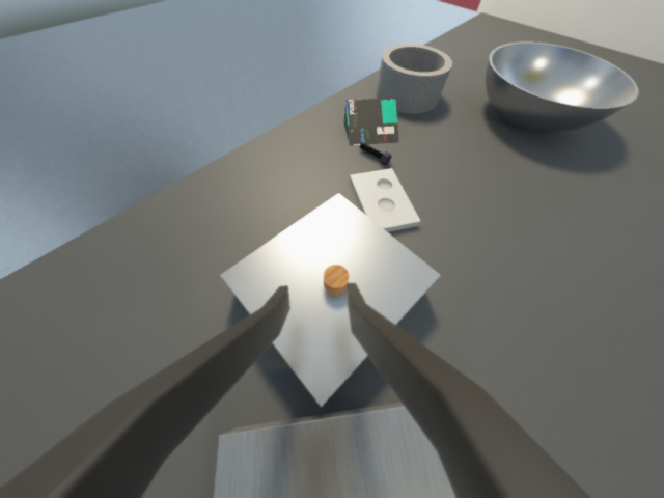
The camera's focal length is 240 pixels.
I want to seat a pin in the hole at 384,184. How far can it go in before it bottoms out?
5 mm
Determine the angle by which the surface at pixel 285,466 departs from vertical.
90 deg
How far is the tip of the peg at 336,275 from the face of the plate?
12 mm
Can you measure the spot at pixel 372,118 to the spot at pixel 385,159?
68 mm
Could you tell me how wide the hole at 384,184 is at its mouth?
17 mm
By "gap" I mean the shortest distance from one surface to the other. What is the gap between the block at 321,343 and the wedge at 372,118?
115 mm
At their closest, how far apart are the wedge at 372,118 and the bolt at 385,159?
8 mm
